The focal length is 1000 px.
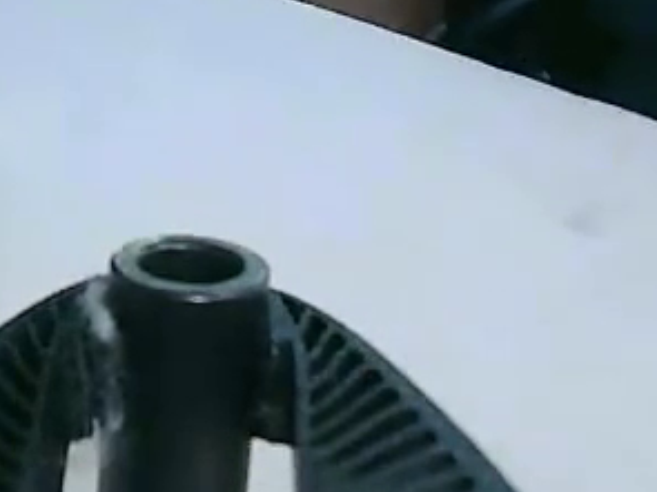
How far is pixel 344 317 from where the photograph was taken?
0.34 metres

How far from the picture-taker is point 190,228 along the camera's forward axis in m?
0.37

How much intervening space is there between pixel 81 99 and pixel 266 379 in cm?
33.5

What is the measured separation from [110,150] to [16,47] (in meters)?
0.11

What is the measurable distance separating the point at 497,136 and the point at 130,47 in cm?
18.0

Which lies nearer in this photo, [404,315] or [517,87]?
[404,315]

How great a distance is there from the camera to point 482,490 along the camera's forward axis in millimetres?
97

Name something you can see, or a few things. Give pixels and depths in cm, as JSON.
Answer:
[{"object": "black sleeve", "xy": [179, 428], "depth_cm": 12.1}]

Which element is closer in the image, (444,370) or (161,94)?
(444,370)

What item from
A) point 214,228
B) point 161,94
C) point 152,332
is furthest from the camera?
point 161,94

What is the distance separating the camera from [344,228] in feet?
1.24

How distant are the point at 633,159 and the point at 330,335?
0.35 meters

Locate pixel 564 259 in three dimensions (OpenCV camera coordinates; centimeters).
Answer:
(8.4, 0.4, 37.7)

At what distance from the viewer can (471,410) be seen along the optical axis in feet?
1.02

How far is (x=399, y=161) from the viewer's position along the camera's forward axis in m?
0.42

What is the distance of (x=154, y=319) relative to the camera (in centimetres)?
11.6

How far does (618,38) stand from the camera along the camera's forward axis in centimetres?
52.5

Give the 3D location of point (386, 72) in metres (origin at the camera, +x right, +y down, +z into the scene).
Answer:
(0.028, -0.083, 0.484)
